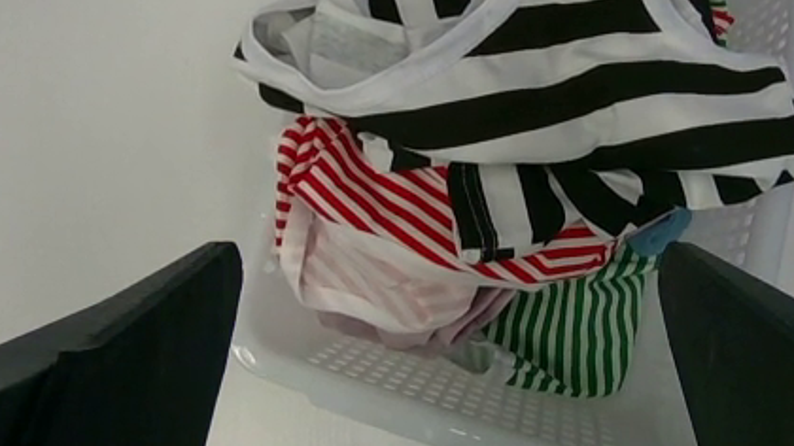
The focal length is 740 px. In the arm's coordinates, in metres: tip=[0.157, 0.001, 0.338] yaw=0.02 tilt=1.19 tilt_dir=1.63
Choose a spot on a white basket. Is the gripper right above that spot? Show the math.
White basket: at (626, 443)
Where the gripper would land: (493, 352)
Error right in the picture: about 0.068 m
Error up in the picture: about -0.047 m
Picture right, in the arm's axes = (cos(yaw), sin(yaw)) = (cos(0.02), sin(0.02)) = (1.000, 0.020)
Picture up, in the arm's axes = (-sin(yaw), cos(yaw)) = (-0.020, 1.000)
Move = error right * picture right + error up * picture up = 0.068 * (1.000, 0.020) + (-0.047) * (-0.020, 1.000) = (0.069, -0.046) m
New position = tip + move = (0.157, 0.001) + (0.069, -0.046) = (0.226, -0.045) m
Length of the move = sqrt(0.069^2 + (-0.046)^2) = 0.083 m
Lined up (within 0.02 m)? 0.083 >= 0.02, so no
